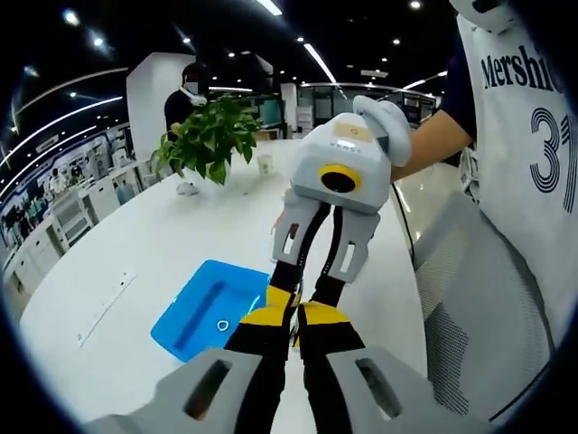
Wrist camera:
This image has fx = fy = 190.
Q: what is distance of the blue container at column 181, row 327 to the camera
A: Approx. 218 mm
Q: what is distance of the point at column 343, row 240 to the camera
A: Approx. 150 mm
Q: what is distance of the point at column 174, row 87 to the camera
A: Approx. 2260 mm
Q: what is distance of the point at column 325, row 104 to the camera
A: Approx. 5356 mm
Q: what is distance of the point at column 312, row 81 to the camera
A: Approx. 5056 mm
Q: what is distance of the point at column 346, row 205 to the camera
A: Approx. 150 mm
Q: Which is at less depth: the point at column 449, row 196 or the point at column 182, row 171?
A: The point at column 449, row 196
